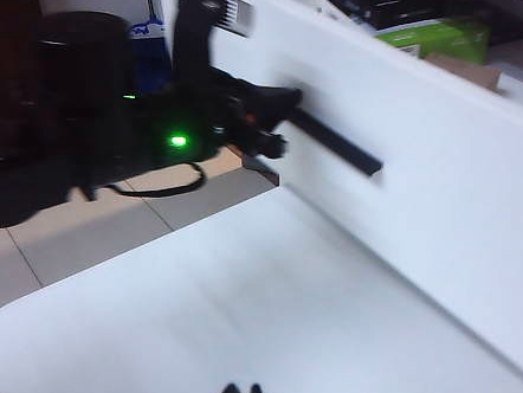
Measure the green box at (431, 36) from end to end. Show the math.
Real size ≈ 12.7 cm
Edges: (374, 30), (487, 42)
Apparent size = √((487 − 374)² + (42 − 30)²) = 114 px
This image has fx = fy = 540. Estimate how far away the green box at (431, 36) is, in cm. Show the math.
Depth = focal length × real size ÷ apparent size = 540 × 12.7 ÷ 114 = 60.2 cm
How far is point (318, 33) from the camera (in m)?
0.437
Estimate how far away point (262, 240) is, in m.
0.668
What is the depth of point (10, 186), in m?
0.328
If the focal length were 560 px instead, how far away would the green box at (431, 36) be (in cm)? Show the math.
Depth = focal length × real size ÷ apparent size = 560 × 12.7 ÷ 114 = 62.4 cm
